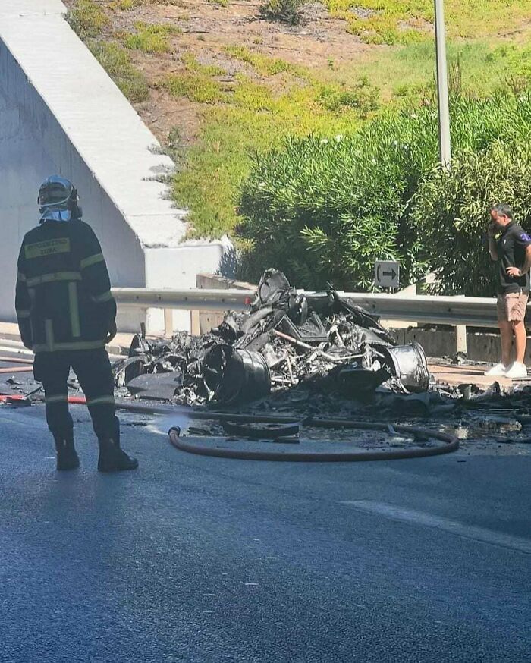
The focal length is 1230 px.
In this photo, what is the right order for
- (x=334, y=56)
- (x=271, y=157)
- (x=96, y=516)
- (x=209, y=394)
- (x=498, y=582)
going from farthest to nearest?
1. (x=334, y=56)
2. (x=271, y=157)
3. (x=209, y=394)
4. (x=96, y=516)
5. (x=498, y=582)

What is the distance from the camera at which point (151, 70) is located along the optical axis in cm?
3309

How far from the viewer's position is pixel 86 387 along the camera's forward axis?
826 centimetres

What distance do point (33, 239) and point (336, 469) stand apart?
256 cm

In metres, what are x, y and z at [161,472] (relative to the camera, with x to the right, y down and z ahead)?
(-0.70, 0.95, 8.27)

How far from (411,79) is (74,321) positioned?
29.3m

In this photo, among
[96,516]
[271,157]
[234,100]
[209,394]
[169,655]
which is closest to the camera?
[169,655]

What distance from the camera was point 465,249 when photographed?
16516 millimetres

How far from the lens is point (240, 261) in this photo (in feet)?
73.4

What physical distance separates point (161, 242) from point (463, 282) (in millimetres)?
7317

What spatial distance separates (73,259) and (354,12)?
124 ft

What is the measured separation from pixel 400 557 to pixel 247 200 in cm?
1611

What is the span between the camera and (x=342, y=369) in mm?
11391

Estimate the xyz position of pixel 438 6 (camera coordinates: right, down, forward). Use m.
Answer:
(2.55, -4.81, 18.22)

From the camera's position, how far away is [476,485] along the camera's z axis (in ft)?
25.4

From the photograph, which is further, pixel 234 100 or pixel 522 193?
pixel 234 100

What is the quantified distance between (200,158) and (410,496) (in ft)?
66.9

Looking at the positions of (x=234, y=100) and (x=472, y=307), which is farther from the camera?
(x=234, y=100)

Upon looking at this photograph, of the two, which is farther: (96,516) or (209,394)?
(209,394)

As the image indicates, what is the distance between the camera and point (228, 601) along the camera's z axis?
5.21 meters

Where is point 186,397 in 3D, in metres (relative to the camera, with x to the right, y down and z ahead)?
(-0.77, 0.65, 12.01)

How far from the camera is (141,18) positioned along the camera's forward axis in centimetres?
3816

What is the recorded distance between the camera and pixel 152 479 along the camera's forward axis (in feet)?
26.3
